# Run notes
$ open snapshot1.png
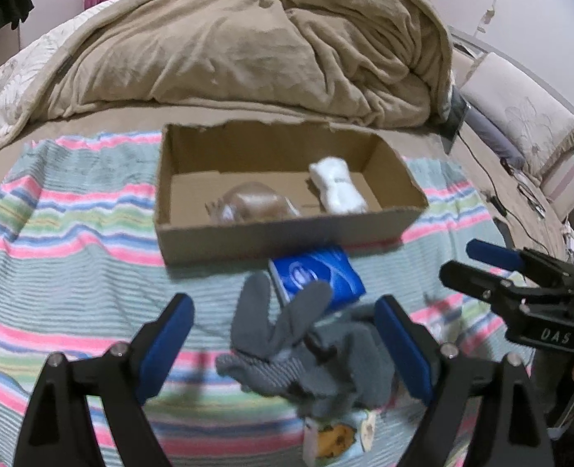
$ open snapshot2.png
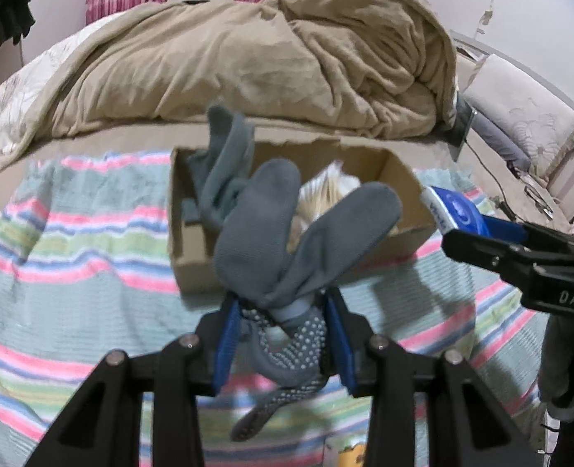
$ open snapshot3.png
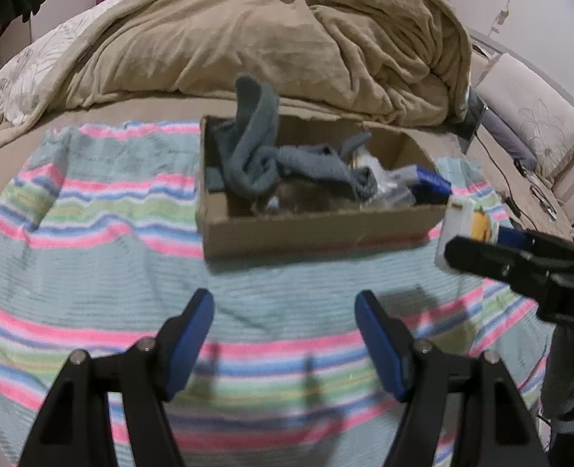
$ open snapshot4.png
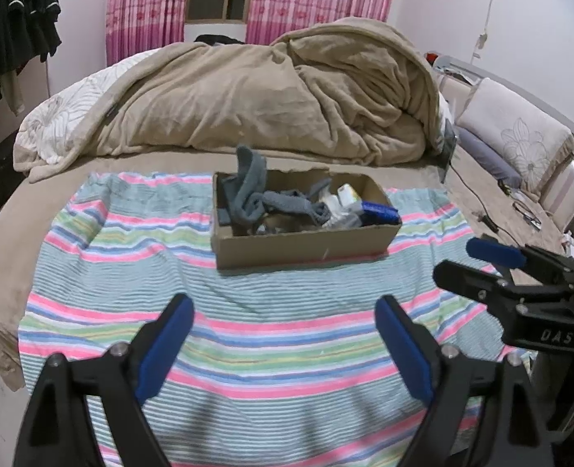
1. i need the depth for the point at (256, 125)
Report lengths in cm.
51.9 cm
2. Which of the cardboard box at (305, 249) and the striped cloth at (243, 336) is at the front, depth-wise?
The striped cloth
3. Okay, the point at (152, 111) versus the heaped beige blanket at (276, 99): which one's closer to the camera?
The point at (152, 111)
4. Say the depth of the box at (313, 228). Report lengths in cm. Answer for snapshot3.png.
19.0 cm
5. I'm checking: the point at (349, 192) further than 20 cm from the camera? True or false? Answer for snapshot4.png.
True
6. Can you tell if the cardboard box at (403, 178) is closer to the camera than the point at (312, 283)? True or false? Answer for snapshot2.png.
False
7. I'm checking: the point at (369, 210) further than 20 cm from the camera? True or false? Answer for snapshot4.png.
True
